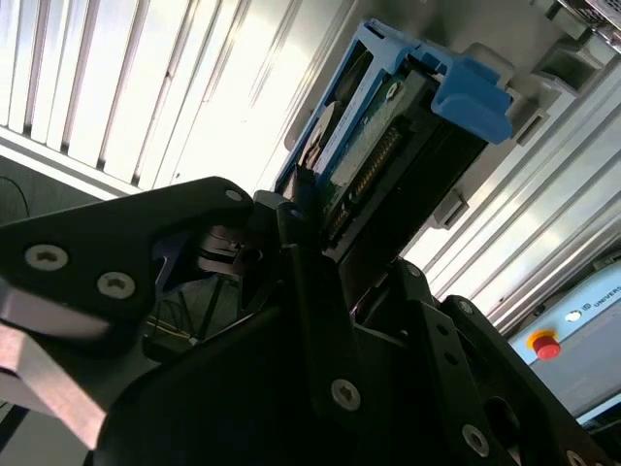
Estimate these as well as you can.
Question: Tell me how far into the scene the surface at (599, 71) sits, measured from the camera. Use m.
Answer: Roughly 0.320 metres from the viewpoint.

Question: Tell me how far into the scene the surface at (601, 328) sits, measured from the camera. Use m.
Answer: Depth: 0.481 metres.

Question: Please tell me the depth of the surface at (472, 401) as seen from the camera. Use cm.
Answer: About 7.8 centimetres from the camera.

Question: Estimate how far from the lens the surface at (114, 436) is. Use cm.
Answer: Somewhere near 5.2 centimetres.

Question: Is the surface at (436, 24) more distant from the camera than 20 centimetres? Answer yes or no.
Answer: yes

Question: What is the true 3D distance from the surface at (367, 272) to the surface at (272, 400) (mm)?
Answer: They're about 63 millimetres apart.

